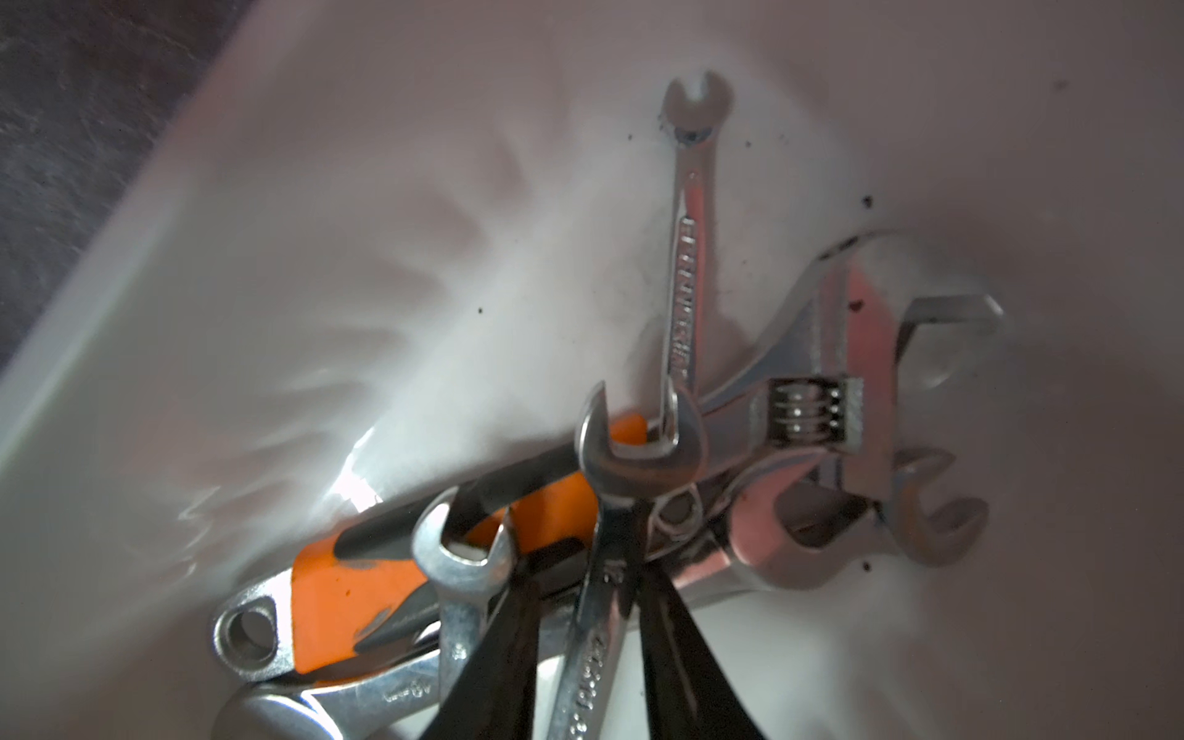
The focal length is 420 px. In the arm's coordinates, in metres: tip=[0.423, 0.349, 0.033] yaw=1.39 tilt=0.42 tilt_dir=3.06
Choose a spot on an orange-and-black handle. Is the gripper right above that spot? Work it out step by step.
Orange-and-black handle: pixel (364, 597)
Where the gripper would land: (586, 602)
Error right in the image ≈ -0.055 m
Error up in the image ≈ -0.003 m
Image right, in the arm's axes = (cos(yaw), sin(yaw)) = (cos(1.39), sin(1.39)) = (0.180, 0.984)
Image up, in the arm's axes = (-sin(yaw), cos(yaw)) = (-0.984, 0.180)
Move = error right * image right + error up * image up = -0.055 * (0.180, 0.984) + (-0.003) * (-0.984, 0.180) = (-0.007, -0.055) m
New position = tip + move = (0.423, 0.349) + (-0.007, -0.055) = (0.416, 0.294) m
Distance to move = sqrt((-0.007)^2 + (-0.055)^2) = 0.055 m
Lined up (within 0.02 m)? 0.055 >= 0.02, so no
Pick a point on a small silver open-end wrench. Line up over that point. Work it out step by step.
Small silver open-end wrench: pixel (470, 579)
Where the gripper would land: (586, 602)
Error right in the image ≈ -0.026 m
Error up in the image ≈ 0.005 m
Image right, in the arm's axes = (cos(yaw), sin(yaw)) = (cos(1.39), sin(1.39)) = (0.180, 0.984)
Image up, in the arm's axes = (-sin(yaw), cos(yaw)) = (-0.984, 0.180)
Move = error right * image right + error up * image up = -0.026 * (0.180, 0.984) + 0.005 * (-0.984, 0.180) = (-0.010, -0.025) m
New position = tip + move = (0.423, 0.349) + (-0.010, -0.025) = (0.413, 0.324) m
Distance to move = sqrt((-0.010)^2 + (-0.025)^2) = 0.027 m
Already lined up (within 0.02 m)? 0.027 >= 0.02, so no
